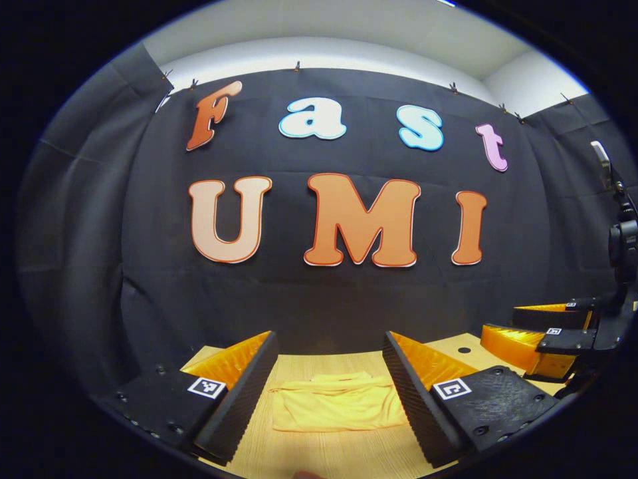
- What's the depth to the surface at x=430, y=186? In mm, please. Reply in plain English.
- The surface at x=430, y=186 appears at a camera distance of 558 millimetres.
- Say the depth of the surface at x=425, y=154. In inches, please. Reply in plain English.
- Looking through the camera, the surface at x=425, y=154 is about 21.8 inches away.
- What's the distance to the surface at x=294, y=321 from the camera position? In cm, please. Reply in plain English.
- The surface at x=294, y=321 is at a depth of 57.6 centimetres.
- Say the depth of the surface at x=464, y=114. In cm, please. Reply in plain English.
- The surface at x=464, y=114 has a depth from the camera of 53.6 centimetres.
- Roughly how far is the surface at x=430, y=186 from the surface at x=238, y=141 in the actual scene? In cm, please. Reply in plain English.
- The estimated distance from the surface at x=238, y=141 to the surface at x=430, y=186 is 59.9 centimetres.
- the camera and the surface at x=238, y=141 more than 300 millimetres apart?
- Yes.
